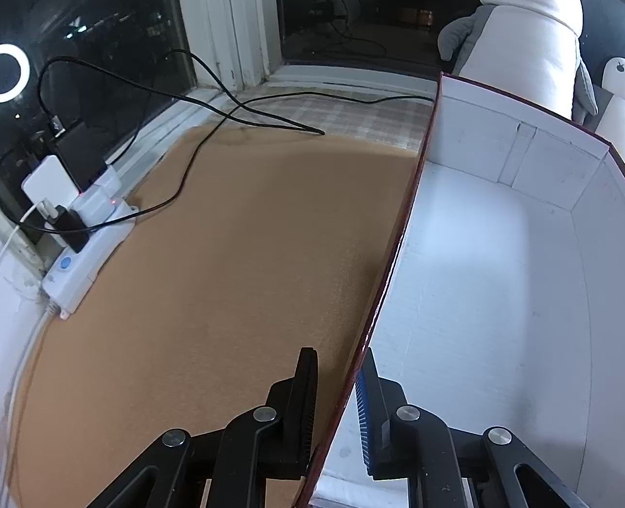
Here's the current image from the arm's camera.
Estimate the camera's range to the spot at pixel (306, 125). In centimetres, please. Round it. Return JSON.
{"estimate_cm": 36}
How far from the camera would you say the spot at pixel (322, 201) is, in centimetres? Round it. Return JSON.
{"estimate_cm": 26}
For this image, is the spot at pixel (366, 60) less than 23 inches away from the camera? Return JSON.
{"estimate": true}
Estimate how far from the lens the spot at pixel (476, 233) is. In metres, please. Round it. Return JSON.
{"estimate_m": 0.23}
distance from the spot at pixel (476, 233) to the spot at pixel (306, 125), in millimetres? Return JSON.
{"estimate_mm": 243}
